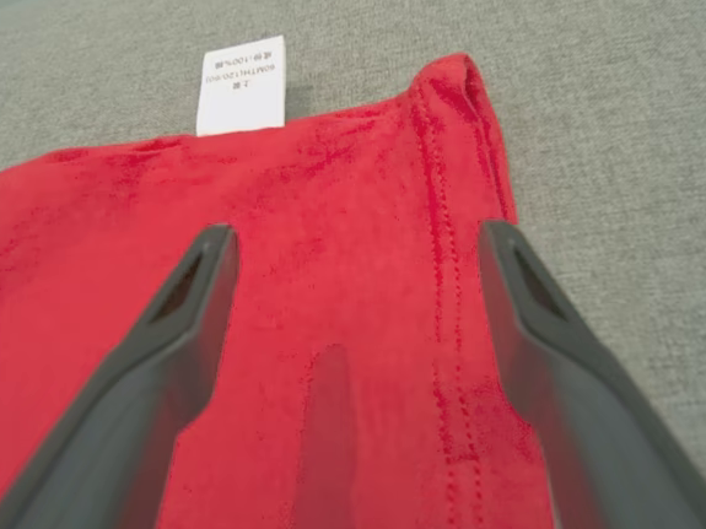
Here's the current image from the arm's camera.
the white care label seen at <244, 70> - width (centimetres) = 2.7
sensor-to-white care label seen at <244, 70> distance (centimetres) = 18.1
